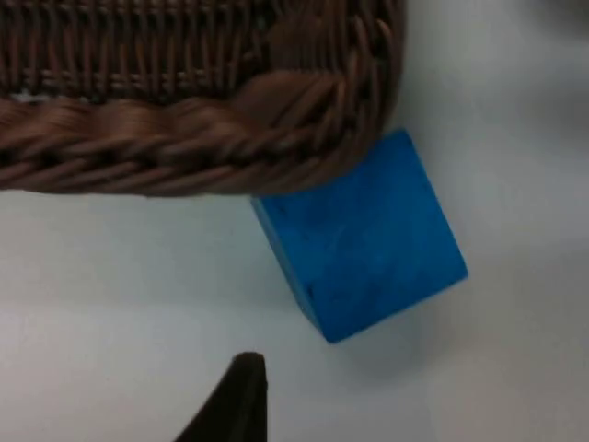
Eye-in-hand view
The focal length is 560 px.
Can you measure the blue cube at x=363, y=235 to the spot at pixel x=382, y=60? (in cm) Tell me briefly.

That's roughly 5.0 cm.

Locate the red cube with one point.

I can't find the red cube in this picture.

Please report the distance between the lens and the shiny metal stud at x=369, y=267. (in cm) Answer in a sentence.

No shiny metal stud in view, so I can't say.

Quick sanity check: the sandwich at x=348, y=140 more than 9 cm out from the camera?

I can't see the sandwich here.

